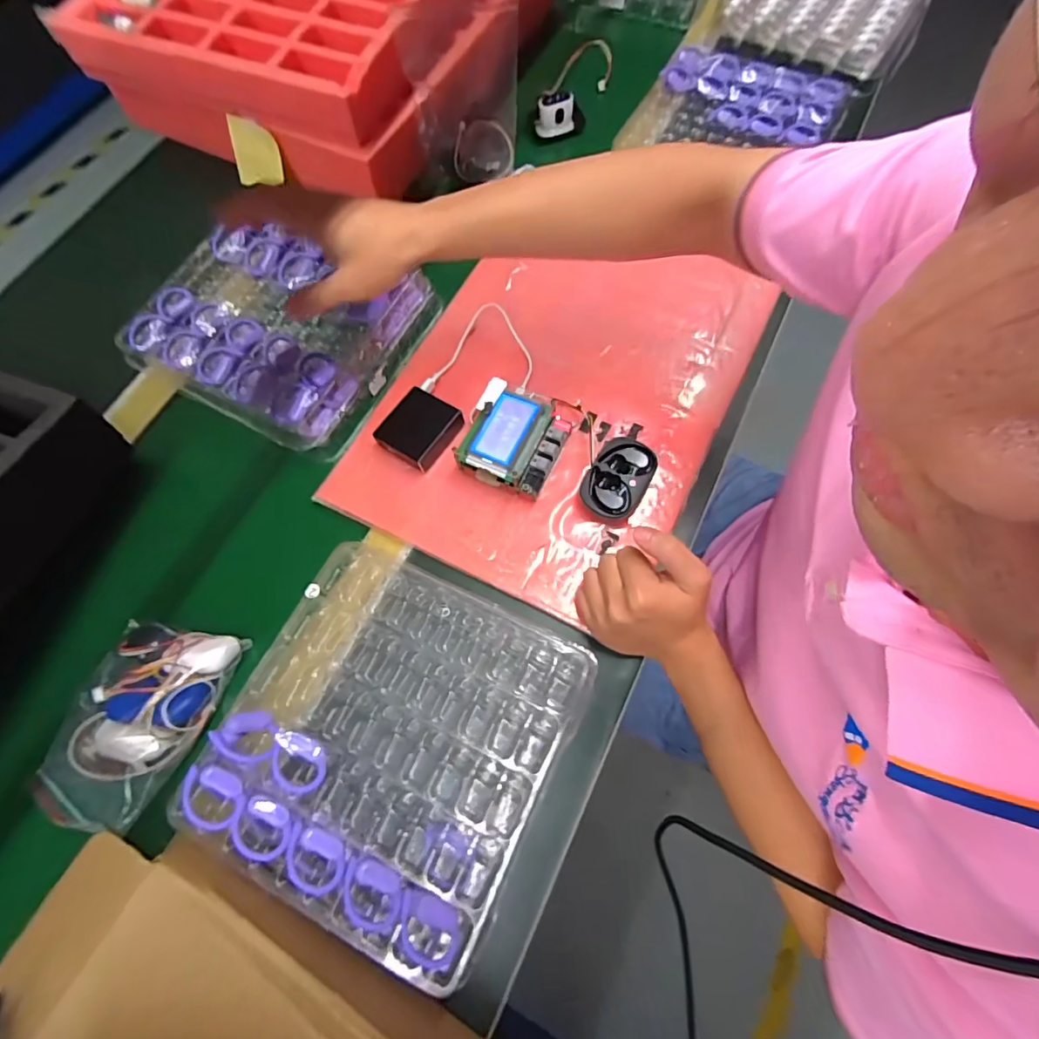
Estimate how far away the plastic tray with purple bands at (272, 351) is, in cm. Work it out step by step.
Edge pixels: (180, 265), (393, 380)
Actual span ≈ 27.9 cm
Span in pixels = sqrt((393 - 180)^2 + (380 - 265)^2) = 242 px
Focal length ≈ 500 px
Depth = focal length * actual span / span in pixels = 500 * 27.9 / 242 = 57.6 cm
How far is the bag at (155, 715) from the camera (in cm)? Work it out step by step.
Edge pixels: (198, 632), (67, 828)
Actual span ≈ 21.4 cm
Span in pixels = sqrt((198 - 67)^2 + (828 - 632)^2) = 236 px
Depth = focal length * actual span / span in pixels = 500 * 21.4 / 236 = 45.3 cm
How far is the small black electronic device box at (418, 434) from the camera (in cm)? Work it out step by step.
Edge pixels: (442, 400), (396, 456)
Actual span ≈ 7.8 cm
Span in pixels = sqrt((442 - 396)^2 + (456 - 400)^2) = 72 px
Depth = focal length * actual span / span in pixels = 500 * 7.8 / 72 = 54.2 cm
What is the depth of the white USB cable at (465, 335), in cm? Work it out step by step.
Edge pixels: (424, 381), (530, 380)
Actual span ≈ 12.1 cm
Span in pixels = sqrt((530 - 424)^2 + (381 - 380)^2) = 106 px
Depth = focal length * actual span / span in pixels = 500 * 12.1 / 106 = 57.1 cm
